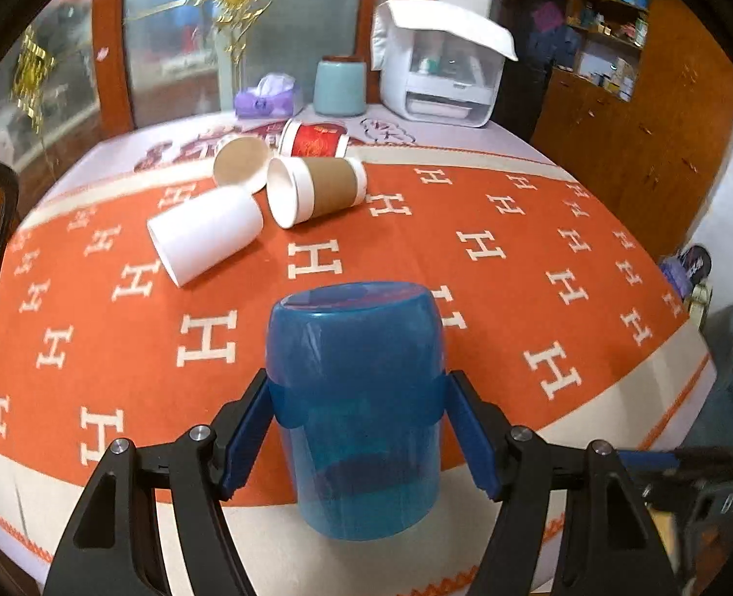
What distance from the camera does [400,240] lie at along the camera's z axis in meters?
0.287

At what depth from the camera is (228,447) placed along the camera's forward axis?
6.9 cm

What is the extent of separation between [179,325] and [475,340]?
22.9cm

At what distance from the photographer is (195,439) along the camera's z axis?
6.8cm

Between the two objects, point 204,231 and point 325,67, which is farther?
point 325,67

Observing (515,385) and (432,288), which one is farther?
(432,288)

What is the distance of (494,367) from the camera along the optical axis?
8.08 inches

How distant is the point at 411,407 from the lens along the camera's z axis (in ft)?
0.315

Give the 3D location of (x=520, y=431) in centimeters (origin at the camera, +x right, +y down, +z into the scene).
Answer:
(4.5, 3.9, 7.2)

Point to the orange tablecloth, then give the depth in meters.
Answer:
(468,298), 0.247 meters

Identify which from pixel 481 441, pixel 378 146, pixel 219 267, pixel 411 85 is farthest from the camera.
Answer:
pixel 411 85

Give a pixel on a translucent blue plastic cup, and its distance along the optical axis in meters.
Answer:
[356,405], 0.090 meters

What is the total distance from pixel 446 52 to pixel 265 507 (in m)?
0.773

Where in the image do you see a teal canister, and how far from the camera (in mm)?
(340,88), 499 mm

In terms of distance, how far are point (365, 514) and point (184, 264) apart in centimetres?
20.6

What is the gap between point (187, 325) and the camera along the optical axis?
200mm

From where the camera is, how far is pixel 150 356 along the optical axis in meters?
0.178

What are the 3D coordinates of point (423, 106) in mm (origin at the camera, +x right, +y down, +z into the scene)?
(127, -422, 557)

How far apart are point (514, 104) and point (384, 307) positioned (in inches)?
116.12

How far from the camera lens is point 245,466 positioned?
7.5 cm
